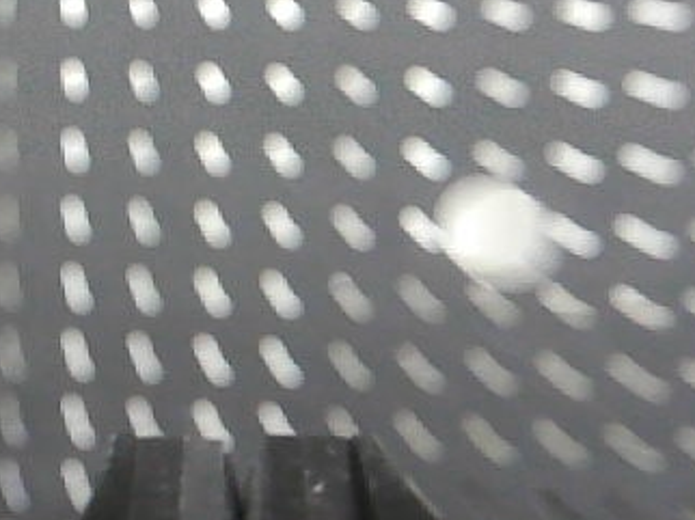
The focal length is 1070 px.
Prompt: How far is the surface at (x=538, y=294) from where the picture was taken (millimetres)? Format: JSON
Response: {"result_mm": 250}

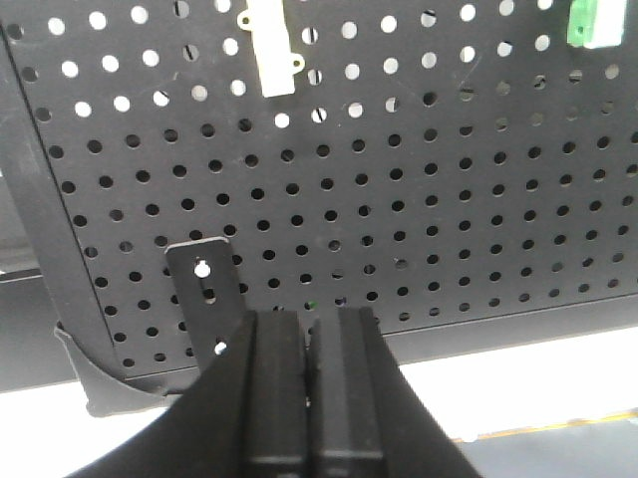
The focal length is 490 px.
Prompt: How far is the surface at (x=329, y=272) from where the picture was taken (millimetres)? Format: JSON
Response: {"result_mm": 241}

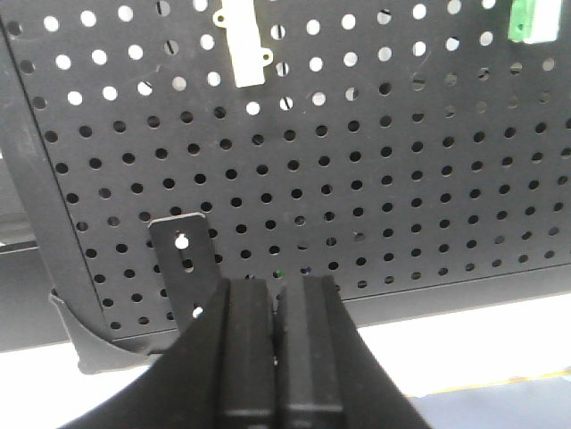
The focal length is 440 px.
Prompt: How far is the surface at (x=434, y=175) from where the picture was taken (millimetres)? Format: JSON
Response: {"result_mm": 231}

